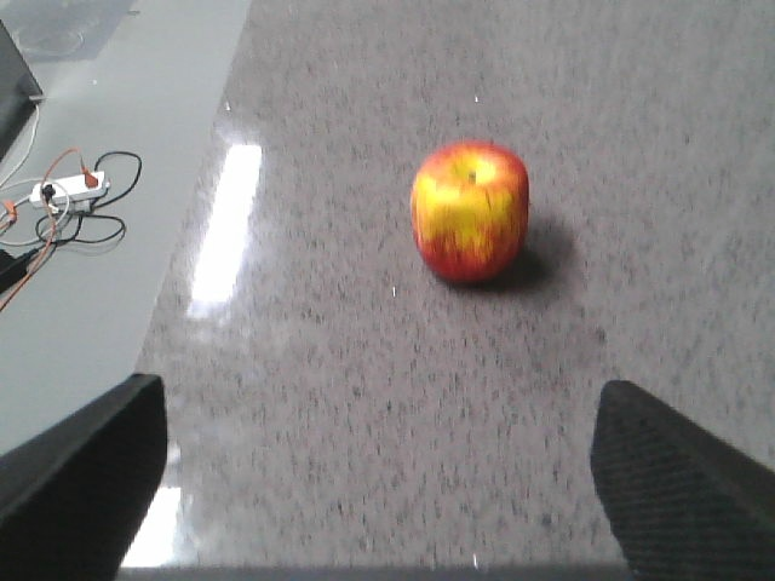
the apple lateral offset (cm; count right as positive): +4.6
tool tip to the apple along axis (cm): 20.5
